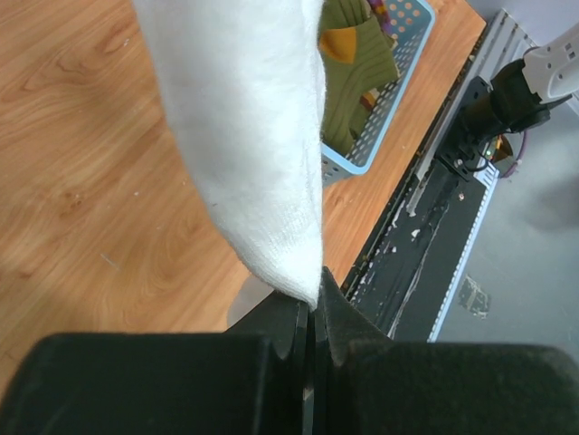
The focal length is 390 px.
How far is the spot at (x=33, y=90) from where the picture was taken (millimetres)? 382 millimetres
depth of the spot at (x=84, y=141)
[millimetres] 388 millimetres
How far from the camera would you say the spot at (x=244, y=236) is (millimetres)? 102 millimetres
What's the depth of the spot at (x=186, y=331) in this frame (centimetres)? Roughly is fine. 38 centimetres
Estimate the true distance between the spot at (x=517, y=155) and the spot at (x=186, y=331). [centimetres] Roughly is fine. 60 centimetres
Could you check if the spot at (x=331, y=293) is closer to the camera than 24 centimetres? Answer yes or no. yes
